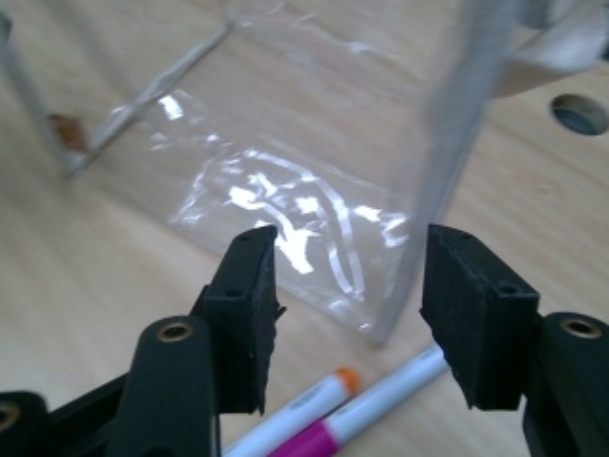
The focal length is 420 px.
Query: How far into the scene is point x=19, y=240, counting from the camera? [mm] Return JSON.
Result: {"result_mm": 265}
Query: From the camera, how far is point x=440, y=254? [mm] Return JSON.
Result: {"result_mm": 90}
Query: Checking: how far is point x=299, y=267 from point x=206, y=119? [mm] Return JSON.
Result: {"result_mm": 149}
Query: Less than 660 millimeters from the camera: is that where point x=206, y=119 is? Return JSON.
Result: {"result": true}
